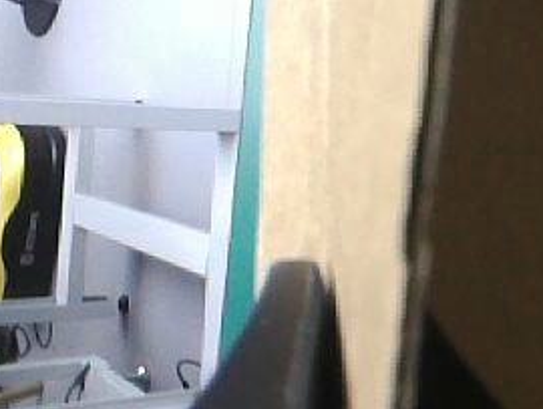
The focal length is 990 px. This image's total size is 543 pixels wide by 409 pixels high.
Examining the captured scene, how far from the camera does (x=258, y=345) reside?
97 millimetres

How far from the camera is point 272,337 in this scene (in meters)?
0.099

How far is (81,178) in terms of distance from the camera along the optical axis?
10.993ft

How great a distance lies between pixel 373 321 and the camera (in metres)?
0.088

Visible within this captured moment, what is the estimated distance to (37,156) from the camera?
3389mm

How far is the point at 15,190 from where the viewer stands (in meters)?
3.361

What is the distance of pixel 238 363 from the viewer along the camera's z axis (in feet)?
0.310

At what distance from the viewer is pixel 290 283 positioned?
0.111 metres

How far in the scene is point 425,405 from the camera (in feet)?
0.282
